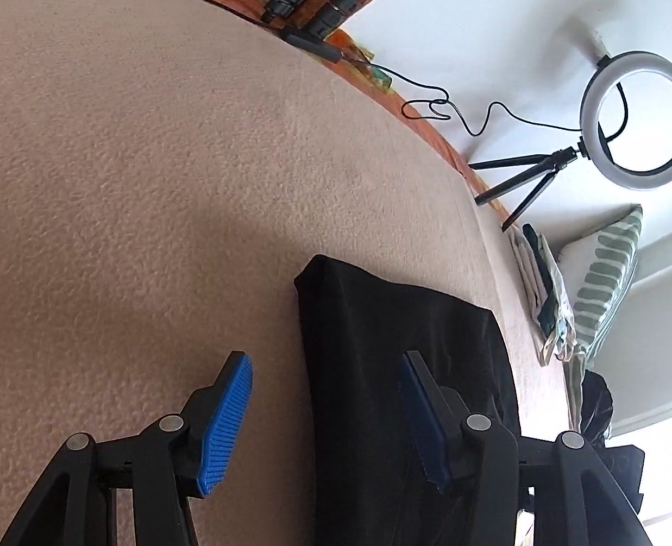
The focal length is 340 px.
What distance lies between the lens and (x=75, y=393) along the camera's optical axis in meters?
0.082

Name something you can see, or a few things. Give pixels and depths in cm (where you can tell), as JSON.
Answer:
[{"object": "beige blanket", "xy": [113, 194], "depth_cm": 11.6}, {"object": "ring light", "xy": [641, 120]}, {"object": "black garment", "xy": [385, 373], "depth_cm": 16.9}, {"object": "striped pillow", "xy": [609, 275], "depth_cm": 74.6}]

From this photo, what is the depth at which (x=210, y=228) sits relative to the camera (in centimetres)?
14.5

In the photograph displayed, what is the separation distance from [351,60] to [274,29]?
0.347 ft

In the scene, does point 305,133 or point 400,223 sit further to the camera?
point 400,223

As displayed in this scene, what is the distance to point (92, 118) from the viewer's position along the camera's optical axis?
11.6cm

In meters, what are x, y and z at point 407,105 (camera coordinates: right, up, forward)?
(0.105, 0.245, 0.437)

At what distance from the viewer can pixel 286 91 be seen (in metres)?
0.228

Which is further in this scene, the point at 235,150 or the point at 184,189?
the point at 235,150

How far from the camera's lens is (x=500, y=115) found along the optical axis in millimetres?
468

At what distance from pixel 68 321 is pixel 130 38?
7.04 inches

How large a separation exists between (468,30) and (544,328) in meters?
0.483

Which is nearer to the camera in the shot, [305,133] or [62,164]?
[62,164]

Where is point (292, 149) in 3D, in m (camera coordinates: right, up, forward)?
(-0.028, 0.081, 0.206)

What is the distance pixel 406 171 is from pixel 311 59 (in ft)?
0.487

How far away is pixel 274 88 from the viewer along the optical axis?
0.722 ft

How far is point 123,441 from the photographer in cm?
6.6

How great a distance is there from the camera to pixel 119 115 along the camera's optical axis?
0.126 meters
